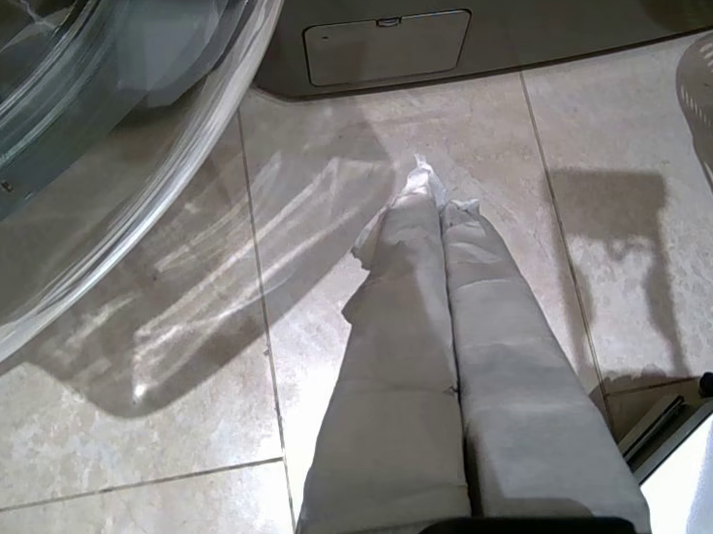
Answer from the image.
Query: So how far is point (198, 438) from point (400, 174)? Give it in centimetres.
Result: 35.6
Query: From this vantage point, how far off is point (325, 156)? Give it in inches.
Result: 28.1
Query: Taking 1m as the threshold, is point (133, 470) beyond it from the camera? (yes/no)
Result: no
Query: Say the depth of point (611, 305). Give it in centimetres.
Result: 67.5
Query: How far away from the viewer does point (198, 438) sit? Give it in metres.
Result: 0.646
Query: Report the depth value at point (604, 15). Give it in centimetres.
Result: 64.8
